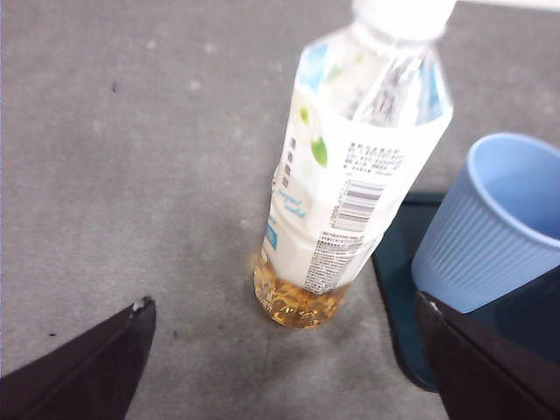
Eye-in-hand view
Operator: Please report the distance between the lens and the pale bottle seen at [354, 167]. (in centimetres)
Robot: 15.2 cm
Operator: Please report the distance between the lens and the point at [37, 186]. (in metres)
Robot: 0.301 m
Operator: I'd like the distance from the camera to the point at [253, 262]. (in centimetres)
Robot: 29.1 cm
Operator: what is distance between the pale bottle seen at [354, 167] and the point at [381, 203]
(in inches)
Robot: 1.1 in
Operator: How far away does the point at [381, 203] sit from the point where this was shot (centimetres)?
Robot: 17.0 cm
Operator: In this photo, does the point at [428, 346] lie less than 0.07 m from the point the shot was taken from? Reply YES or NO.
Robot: NO
